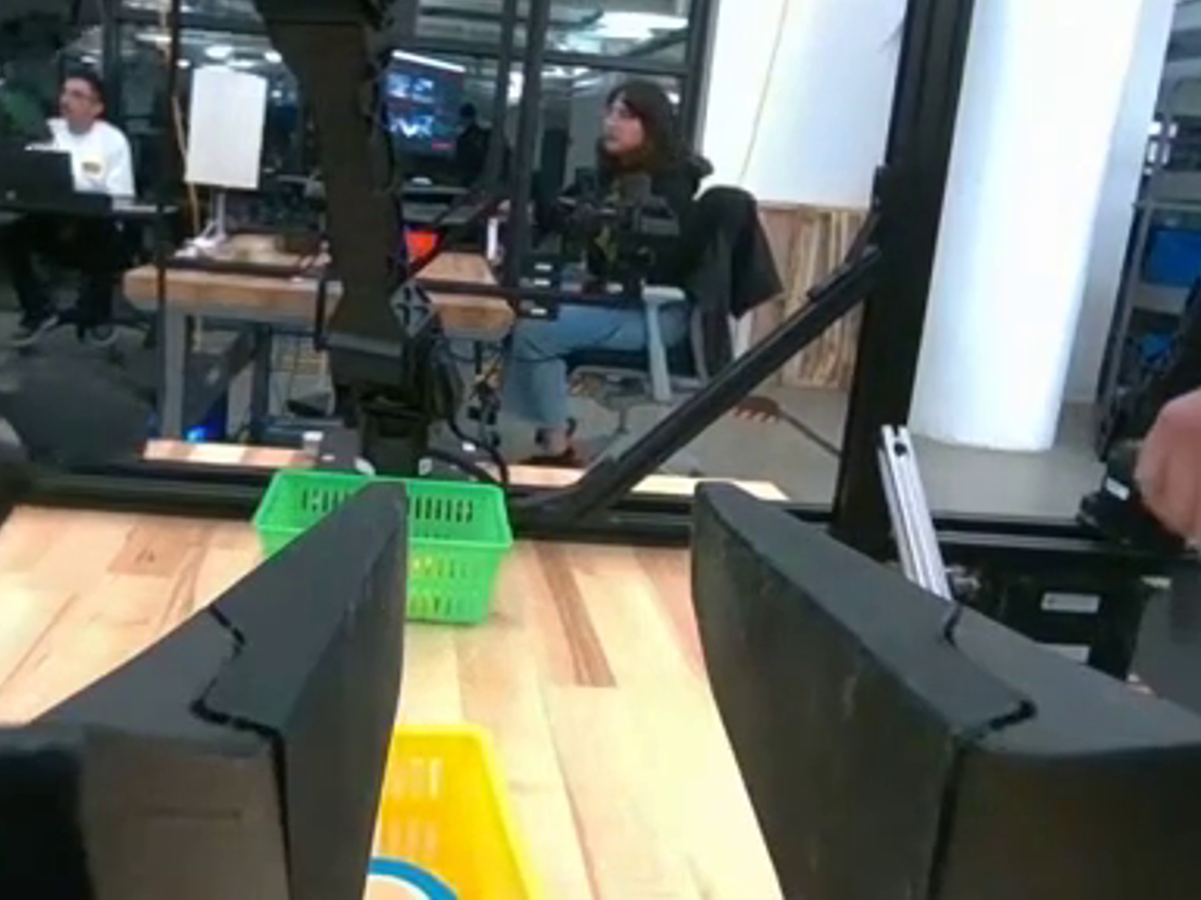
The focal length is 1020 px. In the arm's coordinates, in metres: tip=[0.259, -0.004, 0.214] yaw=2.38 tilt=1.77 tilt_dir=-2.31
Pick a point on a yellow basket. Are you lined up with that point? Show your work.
Yellow basket: pixel (445, 810)
Going straight down, the gripper lands: below the image
Gap right in the image ≈ -0.003 m
Gap up in the image ≈ 0.254 m
Image right, in the arm's axes = (cos(yaw), sin(yaw)) = (cos(2.38), sin(2.38)) = (-0.724, 0.690)
Image up, in the arm's axes = (-sin(yaw), cos(yaw)) = (-0.690, -0.724)
Move = gap right · image right + gap up · image up = -0.003 · (-0.724, 0.690) + 0.254 · (-0.690, -0.724) = (-0.173, -0.186) m
Target = tip + move = (0.259, -0.004) + (-0.173, -0.186) = (0.086, -0.190) m
Distance to move = √((-0.173)² + (-0.186)²) = 0.254 m
Lined up (within 0.02 m)? 0.254 ≥ 0.02, so no
